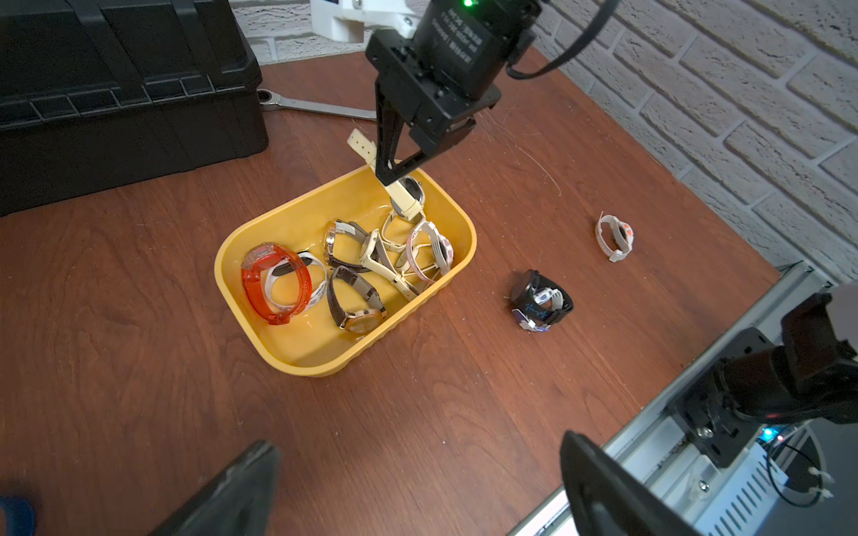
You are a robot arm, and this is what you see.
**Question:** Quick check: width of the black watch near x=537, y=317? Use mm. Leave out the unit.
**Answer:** 60

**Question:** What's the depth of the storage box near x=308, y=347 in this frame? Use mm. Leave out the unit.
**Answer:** 309

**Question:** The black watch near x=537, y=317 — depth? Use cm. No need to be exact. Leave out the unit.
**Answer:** 35

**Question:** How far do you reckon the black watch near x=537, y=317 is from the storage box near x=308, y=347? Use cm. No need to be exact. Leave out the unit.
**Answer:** 25

